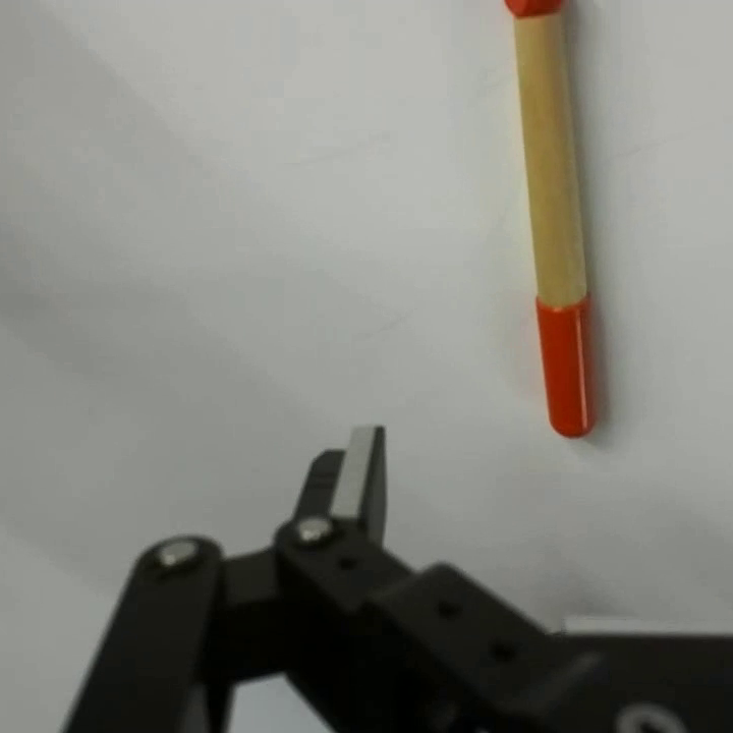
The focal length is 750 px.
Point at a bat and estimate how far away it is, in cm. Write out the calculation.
Pixel: (554, 205)
Edges: (529, 220), (581, 215)
Span in the image = √((581 − 529)² + (220 − 215)²) = 52 px
Actual span ≈ 1.4 cm
Depth = focal length × actual span ÷ span in the image = 750 × 1.4 ÷ 52 = 20.2 cm
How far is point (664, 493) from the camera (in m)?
0.261
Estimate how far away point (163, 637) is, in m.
0.091
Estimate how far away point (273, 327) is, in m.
0.233
